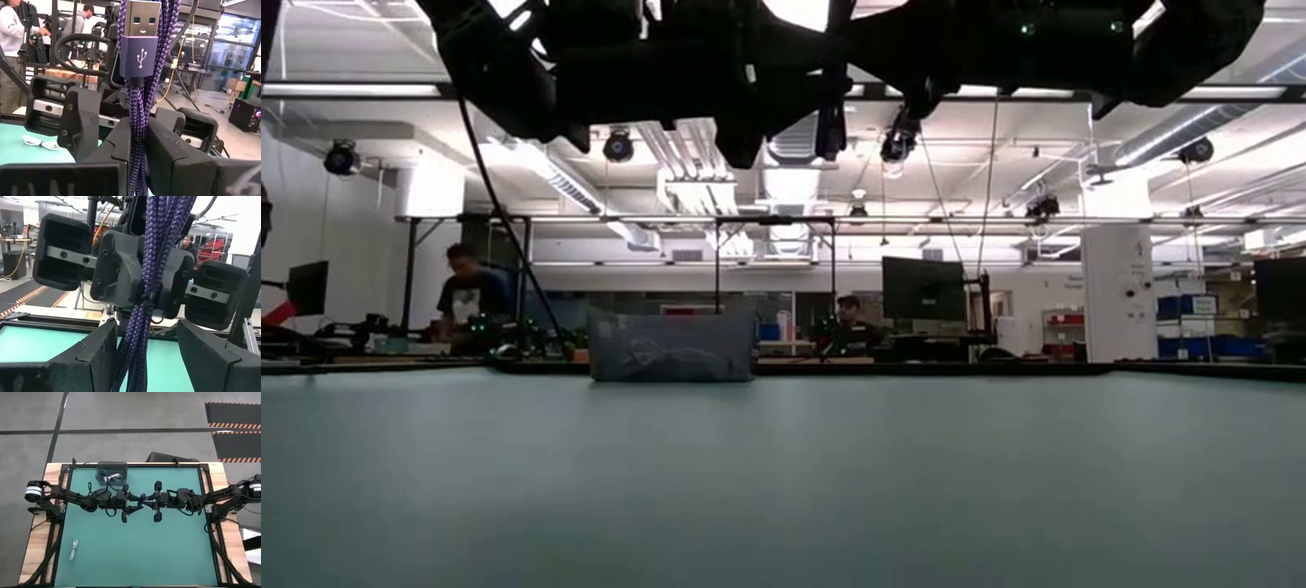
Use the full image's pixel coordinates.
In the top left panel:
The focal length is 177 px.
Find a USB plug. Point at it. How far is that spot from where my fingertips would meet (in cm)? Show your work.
Where the fingertips would meet: pixel (141, 126), depth: about 10.9 cm
USB plug: pixel (139, 46), depth: about 7.6 cm
Ahead = object depth - fingertip depth = 7.6 - 10.9 = -3.3 cm
Right of the fingertips: about -0.4 cm
Down from the fingertips: about -4.0 cm
Distance = sqrt(ahead^2 + right^2 + down^2) = sqrt((-3.3)^2 + (-0.4)^2 + (-4.0)^2) = 5.2 cm
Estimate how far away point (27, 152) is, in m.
0.465
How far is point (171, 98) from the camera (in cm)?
423.8
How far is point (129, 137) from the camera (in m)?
0.077
